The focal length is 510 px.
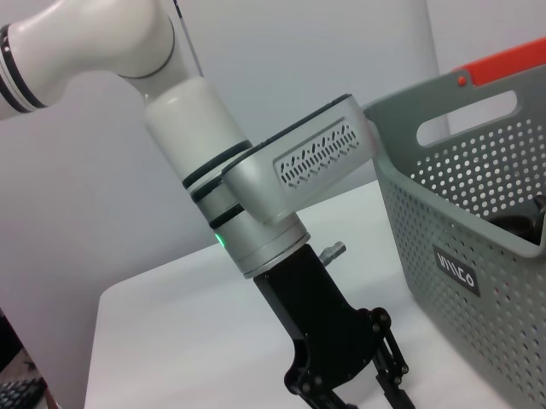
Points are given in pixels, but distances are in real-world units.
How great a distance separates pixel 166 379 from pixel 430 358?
260 mm

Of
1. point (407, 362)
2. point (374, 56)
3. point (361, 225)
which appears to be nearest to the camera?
point (407, 362)

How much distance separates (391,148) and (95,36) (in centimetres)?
28.2

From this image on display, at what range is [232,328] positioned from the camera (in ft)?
1.862

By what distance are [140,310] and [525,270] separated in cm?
51.2

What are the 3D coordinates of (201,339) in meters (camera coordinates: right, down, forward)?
(-0.083, 0.144, 0.566)

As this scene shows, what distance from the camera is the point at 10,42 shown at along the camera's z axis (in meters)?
0.354

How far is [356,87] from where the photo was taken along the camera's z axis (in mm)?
799

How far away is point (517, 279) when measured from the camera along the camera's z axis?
28.8cm

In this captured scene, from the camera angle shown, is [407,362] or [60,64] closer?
[60,64]

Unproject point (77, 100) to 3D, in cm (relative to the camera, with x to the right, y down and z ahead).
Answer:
(-27.1, -14.4, 70.4)

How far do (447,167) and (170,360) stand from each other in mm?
351

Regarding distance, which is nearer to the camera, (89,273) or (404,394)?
(404,394)

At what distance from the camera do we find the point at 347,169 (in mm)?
345

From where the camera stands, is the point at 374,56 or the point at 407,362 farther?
the point at 374,56

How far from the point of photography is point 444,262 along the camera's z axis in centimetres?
37.3

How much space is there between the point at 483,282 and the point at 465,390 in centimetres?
11.3

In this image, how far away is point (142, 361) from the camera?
1.858 ft

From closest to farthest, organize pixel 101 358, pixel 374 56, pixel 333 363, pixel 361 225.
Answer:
pixel 333 363 < pixel 101 358 < pixel 361 225 < pixel 374 56

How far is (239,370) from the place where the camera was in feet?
1.641

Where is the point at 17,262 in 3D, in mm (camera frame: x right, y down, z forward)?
(-378, 79, 757)

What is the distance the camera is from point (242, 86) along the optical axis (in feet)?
2.543

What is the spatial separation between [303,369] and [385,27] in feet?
1.904
